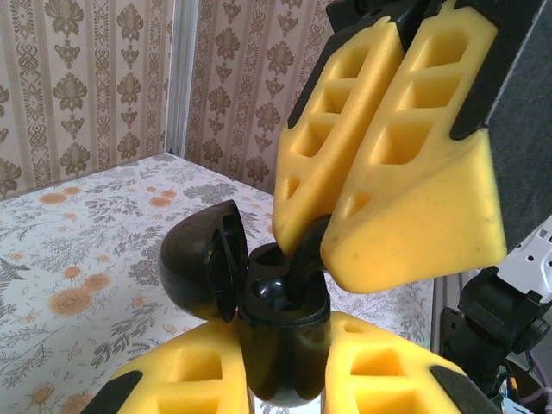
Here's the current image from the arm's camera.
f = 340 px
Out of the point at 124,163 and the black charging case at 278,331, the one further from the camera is the point at 124,163.
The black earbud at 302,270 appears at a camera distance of 3 inches.
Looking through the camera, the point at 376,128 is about 3 inches away.
